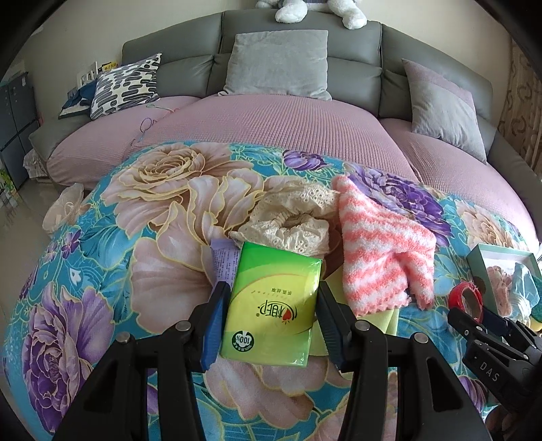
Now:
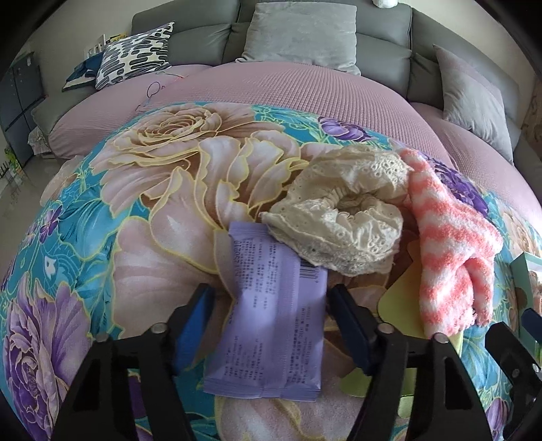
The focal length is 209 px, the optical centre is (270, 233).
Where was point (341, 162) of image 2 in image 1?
[282, 194]
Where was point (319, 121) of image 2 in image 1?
[283, 155]
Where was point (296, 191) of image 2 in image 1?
[255, 216]
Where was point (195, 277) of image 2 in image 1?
[189, 274]
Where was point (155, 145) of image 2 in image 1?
[155, 183]
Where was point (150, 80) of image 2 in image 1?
[142, 115]
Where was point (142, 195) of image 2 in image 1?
[150, 223]
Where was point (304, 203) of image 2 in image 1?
[258, 224]
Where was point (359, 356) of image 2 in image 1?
on the gripper
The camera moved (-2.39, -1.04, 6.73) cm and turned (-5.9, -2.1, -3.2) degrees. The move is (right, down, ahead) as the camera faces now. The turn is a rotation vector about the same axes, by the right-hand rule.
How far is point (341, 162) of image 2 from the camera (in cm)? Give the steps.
Same point in image 1: (282, 194)
Lens distortion: too large to triangulate
Depth ≈ 11.8 cm
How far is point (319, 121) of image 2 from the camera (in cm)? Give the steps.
Same point in image 1: (283, 155)
Lens distortion: too large to triangulate
Depth ≈ 24.5 cm
